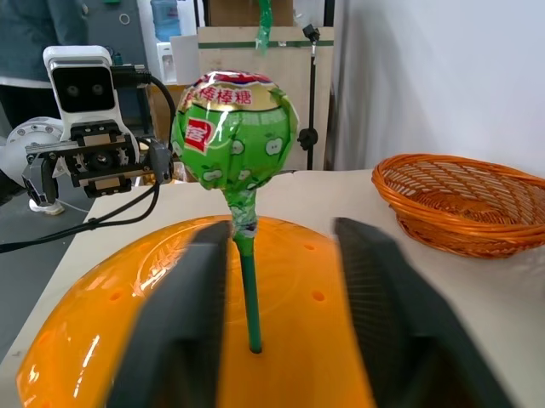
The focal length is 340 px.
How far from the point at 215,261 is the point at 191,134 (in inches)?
1.42

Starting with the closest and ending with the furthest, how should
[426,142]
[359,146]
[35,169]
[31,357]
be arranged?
[31,357], [35,169], [426,142], [359,146]

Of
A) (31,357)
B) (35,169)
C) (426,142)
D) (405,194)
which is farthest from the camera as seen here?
(426,142)

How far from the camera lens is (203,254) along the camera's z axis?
81 millimetres

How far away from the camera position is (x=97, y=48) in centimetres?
26.1

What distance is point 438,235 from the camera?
0.461 m

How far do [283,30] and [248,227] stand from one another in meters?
0.931

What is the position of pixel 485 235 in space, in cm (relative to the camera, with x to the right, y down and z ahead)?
(26.7, 4.1, 40.7)

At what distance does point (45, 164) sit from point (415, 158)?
0.584 m

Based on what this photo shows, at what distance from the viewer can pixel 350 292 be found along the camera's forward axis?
0.286 feet

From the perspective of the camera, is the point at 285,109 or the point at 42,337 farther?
the point at 42,337

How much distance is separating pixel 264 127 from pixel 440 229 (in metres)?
0.424

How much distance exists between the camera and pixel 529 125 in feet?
1.921

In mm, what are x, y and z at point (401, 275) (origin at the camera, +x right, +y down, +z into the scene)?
(28, 15, 70)

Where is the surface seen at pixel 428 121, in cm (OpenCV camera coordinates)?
(41.7, -20.6, 86.1)

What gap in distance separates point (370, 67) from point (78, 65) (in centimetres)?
102.7

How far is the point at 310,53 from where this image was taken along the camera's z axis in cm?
93.7

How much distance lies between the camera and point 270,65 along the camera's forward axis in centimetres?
94.2

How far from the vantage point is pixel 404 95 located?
94.3cm

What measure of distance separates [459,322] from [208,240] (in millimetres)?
59

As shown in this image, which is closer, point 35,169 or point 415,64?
point 35,169

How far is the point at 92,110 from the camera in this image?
271 mm

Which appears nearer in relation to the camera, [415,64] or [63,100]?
[63,100]
